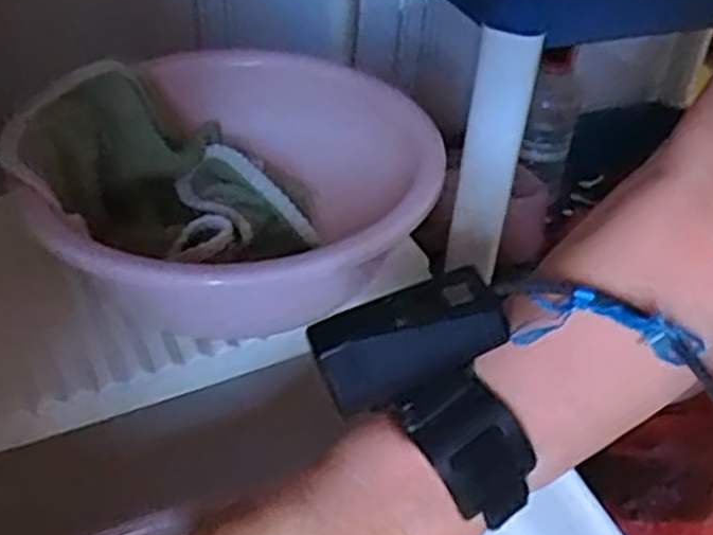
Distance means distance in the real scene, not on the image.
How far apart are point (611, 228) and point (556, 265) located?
0.029 m

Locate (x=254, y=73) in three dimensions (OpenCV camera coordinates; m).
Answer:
(-0.065, -0.124, 0.520)

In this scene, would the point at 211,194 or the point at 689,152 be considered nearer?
the point at 689,152

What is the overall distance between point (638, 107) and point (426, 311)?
0.734 meters

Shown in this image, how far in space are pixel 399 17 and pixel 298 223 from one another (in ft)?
1.233

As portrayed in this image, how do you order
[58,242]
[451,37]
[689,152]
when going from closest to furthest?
[689,152], [58,242], [451,37]

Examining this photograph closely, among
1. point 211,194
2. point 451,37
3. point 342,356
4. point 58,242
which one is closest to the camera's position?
point 342,356

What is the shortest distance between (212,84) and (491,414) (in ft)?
0.998

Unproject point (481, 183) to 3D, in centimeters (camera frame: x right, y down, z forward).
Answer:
(8.2, -5.5, 52.9)

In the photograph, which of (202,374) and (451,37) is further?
(451,37)

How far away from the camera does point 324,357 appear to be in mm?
287

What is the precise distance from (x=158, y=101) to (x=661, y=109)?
0.655 metres

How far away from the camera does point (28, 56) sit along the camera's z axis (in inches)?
33.52

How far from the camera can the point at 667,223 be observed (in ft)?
1.067

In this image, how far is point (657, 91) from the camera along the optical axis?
3.311ft

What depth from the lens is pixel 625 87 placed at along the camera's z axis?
2.976ft

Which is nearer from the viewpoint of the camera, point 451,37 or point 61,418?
point 61,418

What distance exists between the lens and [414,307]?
299mm

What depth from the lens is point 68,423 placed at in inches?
16.17

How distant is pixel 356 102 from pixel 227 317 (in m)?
0.190

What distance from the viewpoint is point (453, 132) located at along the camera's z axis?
0.847 meters

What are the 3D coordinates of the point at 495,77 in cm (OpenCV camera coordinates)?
(8.5, -11.6, 49.2)

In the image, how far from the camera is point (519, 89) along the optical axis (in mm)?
488
